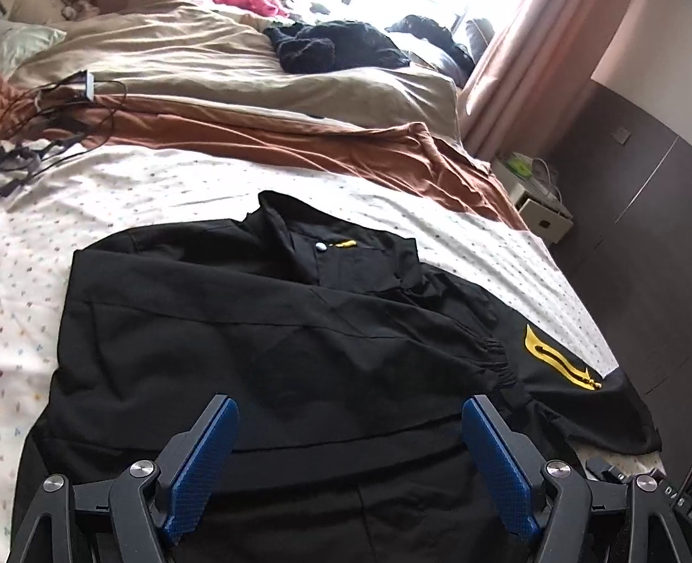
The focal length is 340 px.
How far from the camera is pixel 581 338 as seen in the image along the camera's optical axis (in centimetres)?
55.0

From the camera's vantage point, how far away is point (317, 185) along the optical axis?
0.544 m

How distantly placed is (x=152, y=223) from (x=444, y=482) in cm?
42.3

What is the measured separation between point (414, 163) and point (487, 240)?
237 millimetres

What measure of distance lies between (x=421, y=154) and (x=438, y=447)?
0.679 m

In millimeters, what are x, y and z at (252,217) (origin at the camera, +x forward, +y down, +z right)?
(410, -81, -116)

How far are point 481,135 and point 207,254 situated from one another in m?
1.390

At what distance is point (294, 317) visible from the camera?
0.318m

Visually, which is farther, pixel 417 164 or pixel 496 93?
pixel 496 93

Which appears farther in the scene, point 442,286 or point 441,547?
point 442,286

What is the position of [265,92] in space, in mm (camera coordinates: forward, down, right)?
(637, -407, -172)

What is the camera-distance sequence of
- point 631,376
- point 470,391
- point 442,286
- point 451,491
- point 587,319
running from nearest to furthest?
point 451,491 → point 470,391 → point 442,286 → point 587,319 → point 631,376

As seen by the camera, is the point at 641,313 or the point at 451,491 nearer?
the point at 451,491

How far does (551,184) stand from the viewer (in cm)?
139.0

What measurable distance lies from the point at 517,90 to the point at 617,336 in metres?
1.173

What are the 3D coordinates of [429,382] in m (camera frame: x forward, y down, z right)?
(0.322, 0.099, 0.083)

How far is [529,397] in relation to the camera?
353 millimetres

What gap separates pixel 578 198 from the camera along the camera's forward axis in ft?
4.604

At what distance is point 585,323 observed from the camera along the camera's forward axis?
1.979 ft

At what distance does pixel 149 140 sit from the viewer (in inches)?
19.19

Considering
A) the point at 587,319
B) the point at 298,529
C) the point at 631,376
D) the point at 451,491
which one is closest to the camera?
the point at 298,529

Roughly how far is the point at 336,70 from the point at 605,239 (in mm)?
1372

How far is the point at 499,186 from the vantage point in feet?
2.711
